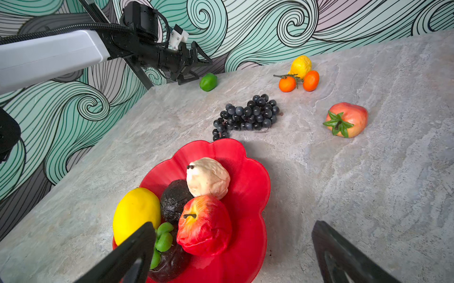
width of the red apple in scene (meters)	0.071
the red fruit bowl distance to camera (meters)	0.187
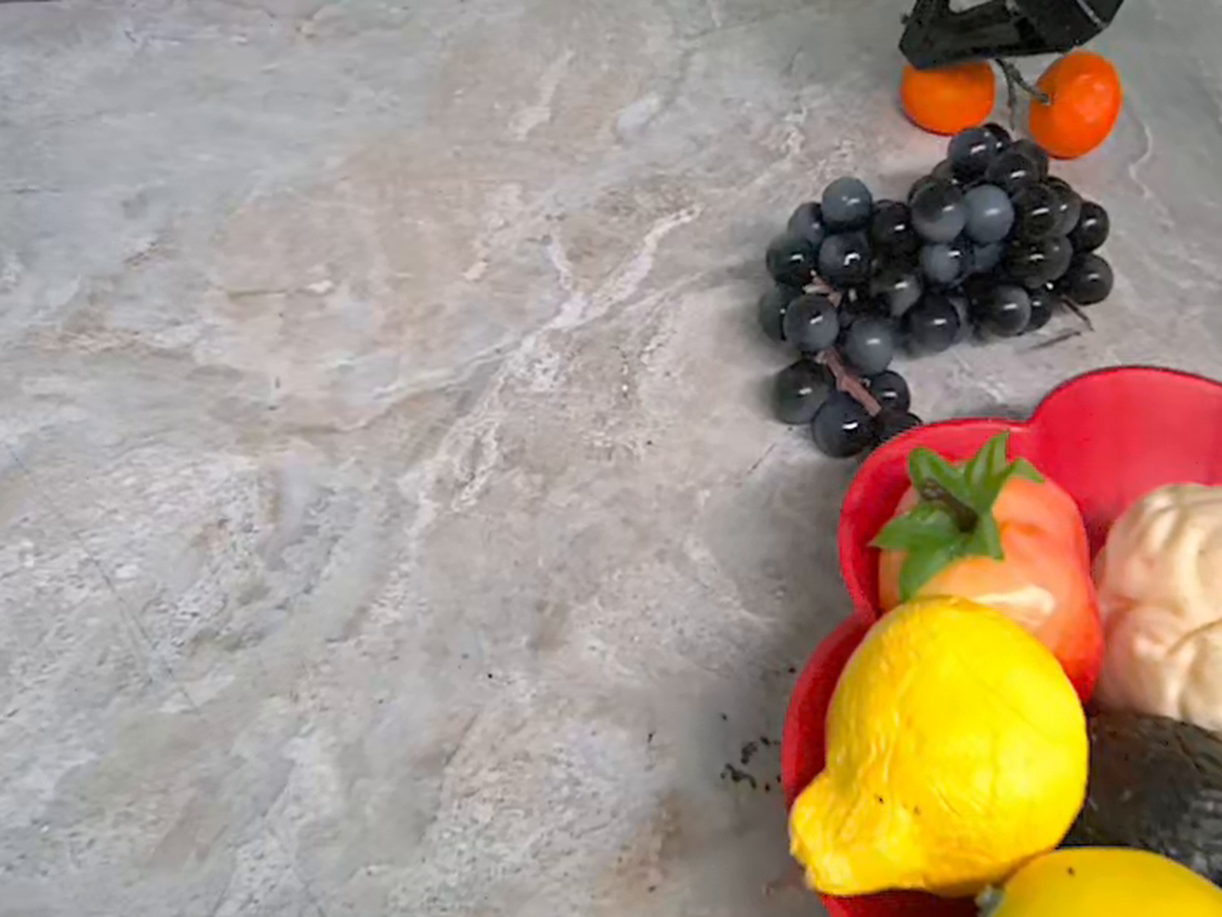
width of the lemon seen at 943,796 in scene (meters)	0.050
the dark avocado distance to camera (meters)	0.247
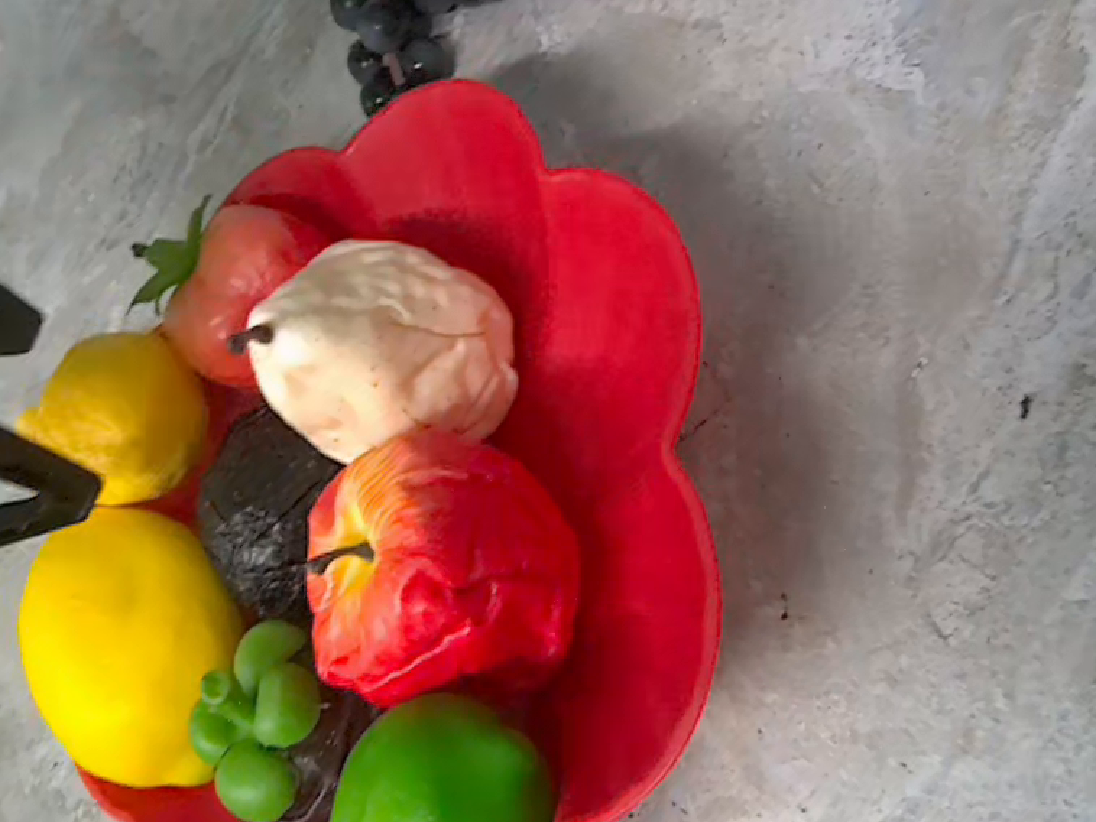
width of the red fruit seen at 443,590 in scene (meters)	0.072
the red fruit seen at 443,590 distance to camera (meters)	0.238
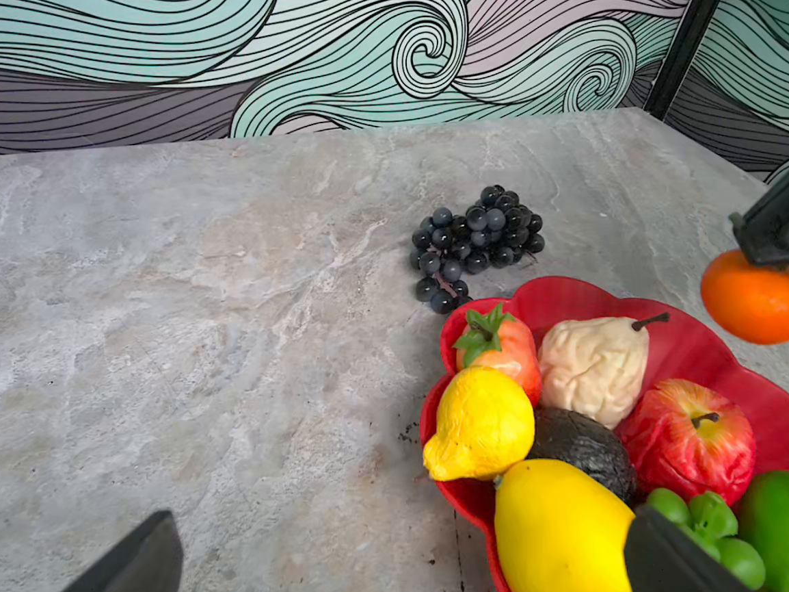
the dark avocado distance to camera (meters)	0.259
